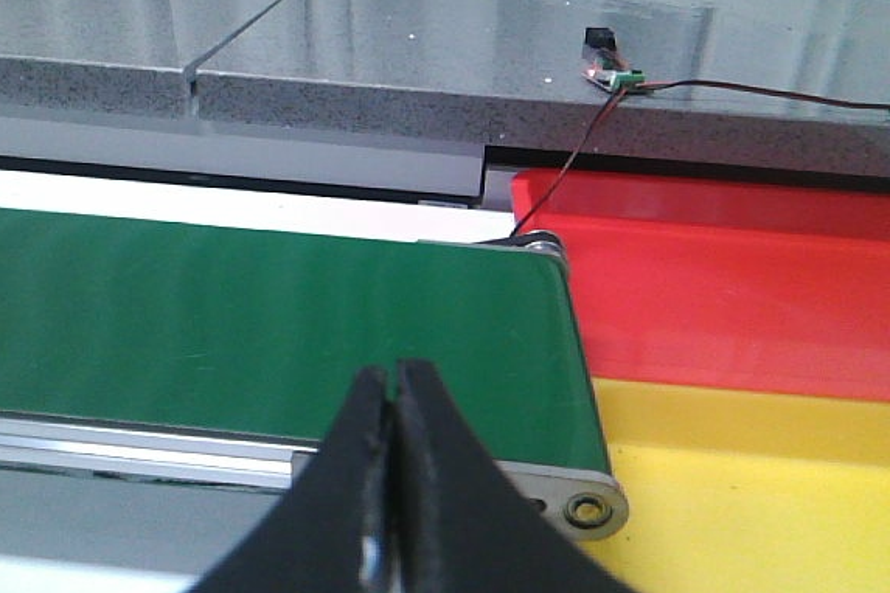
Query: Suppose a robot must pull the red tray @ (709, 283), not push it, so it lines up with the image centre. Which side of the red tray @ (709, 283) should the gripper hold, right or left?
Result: left
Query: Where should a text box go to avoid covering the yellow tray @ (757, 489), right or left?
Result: left
